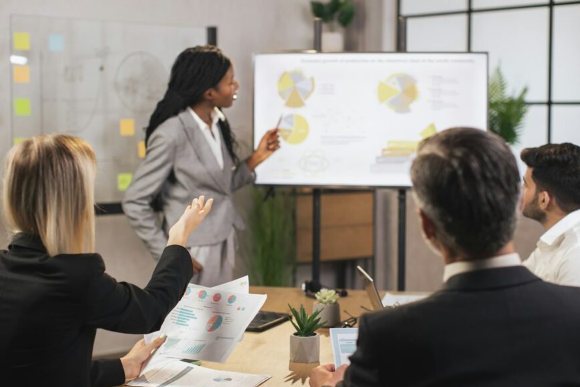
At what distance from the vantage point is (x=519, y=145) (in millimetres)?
4998

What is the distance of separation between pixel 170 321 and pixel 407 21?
13.3ft

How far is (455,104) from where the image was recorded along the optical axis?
3946mm

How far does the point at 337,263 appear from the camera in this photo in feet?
18.1

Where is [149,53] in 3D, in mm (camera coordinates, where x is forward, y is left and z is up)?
(4533, 871, 863)

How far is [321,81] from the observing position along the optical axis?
4055mm

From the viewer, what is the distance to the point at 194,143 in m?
3.43

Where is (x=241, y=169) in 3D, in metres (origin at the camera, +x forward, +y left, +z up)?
(3.73, 0.25, 0.12)

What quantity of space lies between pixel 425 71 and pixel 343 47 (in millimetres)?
1449

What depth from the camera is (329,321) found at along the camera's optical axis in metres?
2.42

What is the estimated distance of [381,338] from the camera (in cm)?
122

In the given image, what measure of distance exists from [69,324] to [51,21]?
3.07 m

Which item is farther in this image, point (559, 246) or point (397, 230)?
point (397, 230)

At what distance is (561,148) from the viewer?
228 centimetres

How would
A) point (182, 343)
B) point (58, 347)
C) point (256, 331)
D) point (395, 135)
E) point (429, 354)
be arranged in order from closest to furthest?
point (429, 354) < point (58, 347) < point (182, 343) < point (256, 331) < point (395, 135)

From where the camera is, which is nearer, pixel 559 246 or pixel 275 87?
pixel 559 246

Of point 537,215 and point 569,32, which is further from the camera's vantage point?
point 569,32

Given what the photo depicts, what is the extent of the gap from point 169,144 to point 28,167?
1771mm

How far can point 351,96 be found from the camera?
4.04 metres

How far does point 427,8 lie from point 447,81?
64.2 inches

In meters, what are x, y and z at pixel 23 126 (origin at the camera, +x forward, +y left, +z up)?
(4.20, 1.53, 0.38)

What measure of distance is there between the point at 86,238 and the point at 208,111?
1.95m

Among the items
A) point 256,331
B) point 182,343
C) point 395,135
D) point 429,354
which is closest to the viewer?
point 429,354
